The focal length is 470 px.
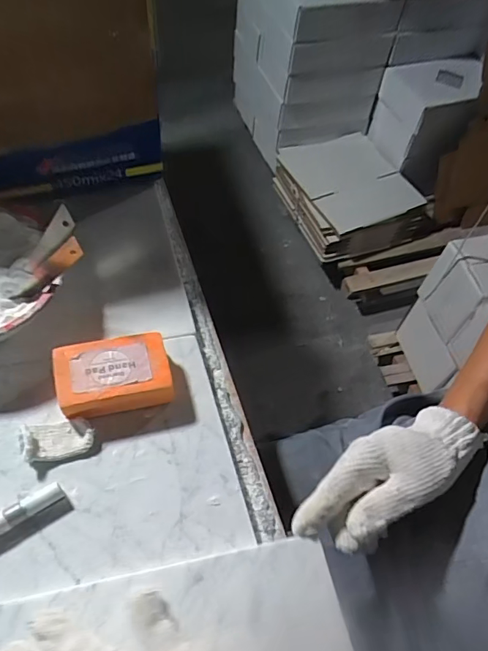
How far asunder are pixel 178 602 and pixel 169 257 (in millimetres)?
357

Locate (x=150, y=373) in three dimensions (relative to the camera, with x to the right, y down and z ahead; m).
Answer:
(-0.078, 0.043, 0.396)

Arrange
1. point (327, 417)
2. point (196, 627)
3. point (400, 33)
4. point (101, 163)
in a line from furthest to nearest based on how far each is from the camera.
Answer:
point (400, 33) → point (327, 417) → point (101, 163) → point (196, 627)

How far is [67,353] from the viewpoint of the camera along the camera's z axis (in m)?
0.40

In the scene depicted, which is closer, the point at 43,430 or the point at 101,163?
the point at 43,430

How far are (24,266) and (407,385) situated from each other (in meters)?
1.11

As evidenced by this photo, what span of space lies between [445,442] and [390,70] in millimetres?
1578

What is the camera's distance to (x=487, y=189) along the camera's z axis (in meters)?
1.64

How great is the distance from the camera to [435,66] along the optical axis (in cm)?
163.8

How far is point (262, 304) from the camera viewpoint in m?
1.66

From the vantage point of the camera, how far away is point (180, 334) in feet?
1.51

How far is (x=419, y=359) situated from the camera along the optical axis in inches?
49.60

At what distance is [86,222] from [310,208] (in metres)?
1.11

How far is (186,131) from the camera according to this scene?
1997 millimetres

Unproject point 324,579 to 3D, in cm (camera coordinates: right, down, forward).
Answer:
(5.9, 18.8, 31.9)

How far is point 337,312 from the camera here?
1.59m

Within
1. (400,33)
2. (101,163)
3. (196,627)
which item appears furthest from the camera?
(400,33)

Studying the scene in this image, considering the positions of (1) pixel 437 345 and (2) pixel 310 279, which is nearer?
(1) pixel 437 345

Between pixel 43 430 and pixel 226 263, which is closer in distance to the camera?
pixel 43 430

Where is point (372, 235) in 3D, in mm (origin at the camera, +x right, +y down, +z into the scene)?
(398, -261, 1538)

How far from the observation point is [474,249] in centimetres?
108.3

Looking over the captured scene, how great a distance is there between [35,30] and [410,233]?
1.34m

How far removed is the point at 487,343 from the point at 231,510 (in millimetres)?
269
